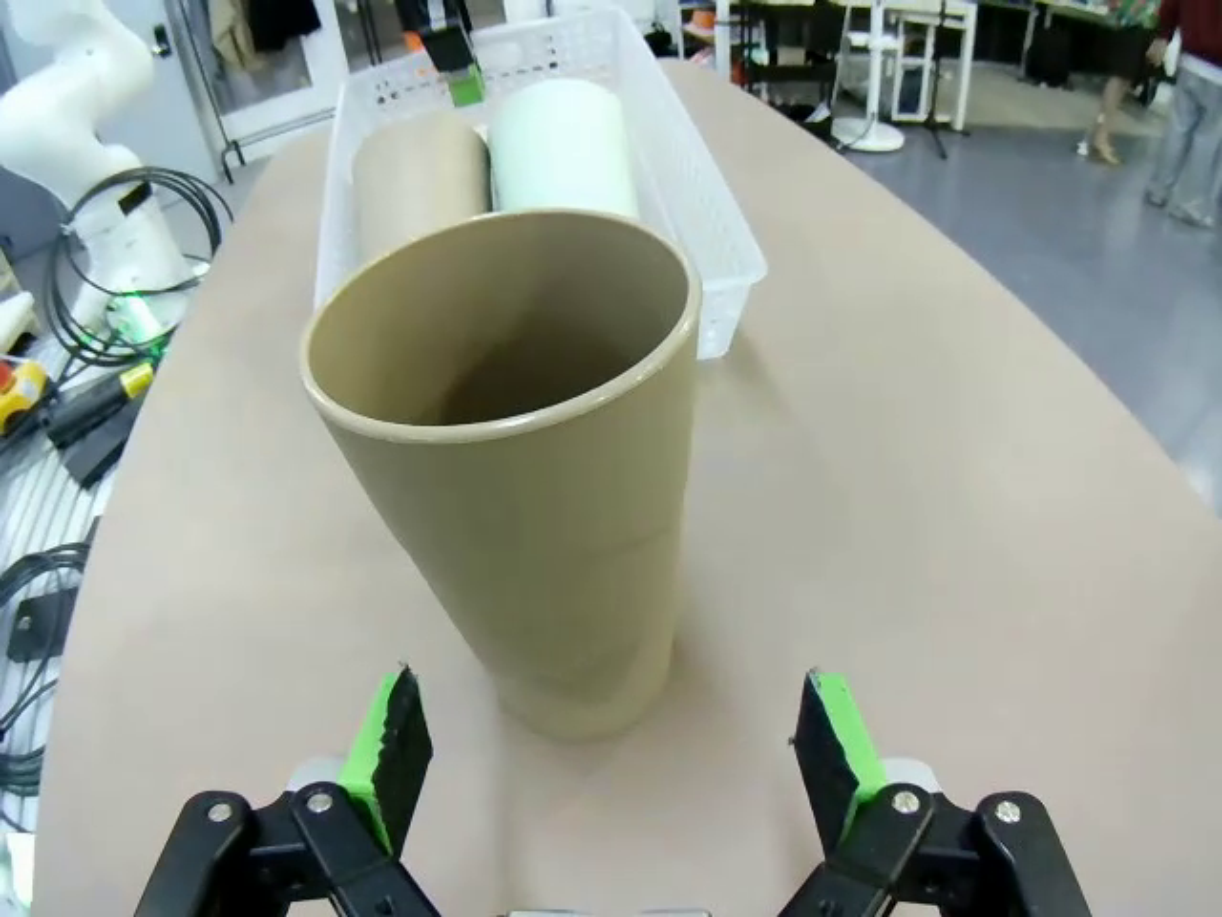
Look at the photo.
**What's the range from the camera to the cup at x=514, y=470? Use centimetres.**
12.3 cm

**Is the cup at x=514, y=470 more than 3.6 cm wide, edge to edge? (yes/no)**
Yes

